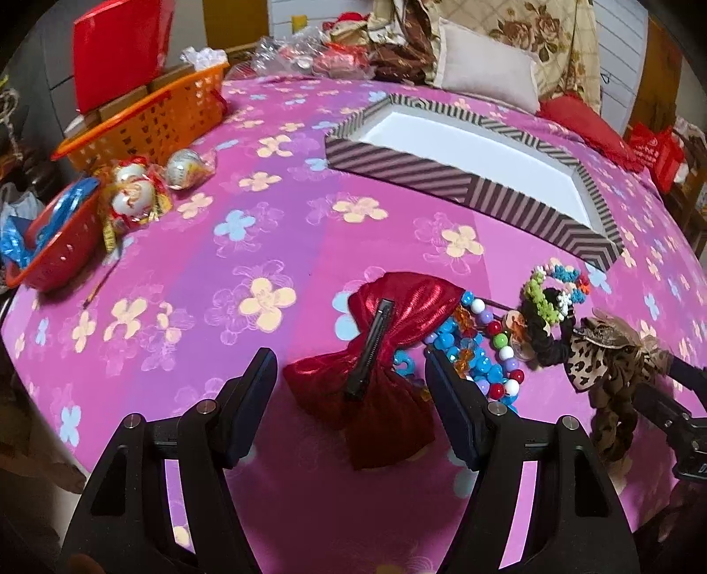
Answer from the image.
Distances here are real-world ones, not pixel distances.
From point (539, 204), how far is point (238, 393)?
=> Approx. 0.253 meters.
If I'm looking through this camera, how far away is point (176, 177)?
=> Approx. 0.230 meters.
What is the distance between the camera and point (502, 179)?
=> Approx. 0.269 meters.
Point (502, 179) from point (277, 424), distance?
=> Approx. 0.330 meters.
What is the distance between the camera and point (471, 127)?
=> Approx. 0.339 meters.
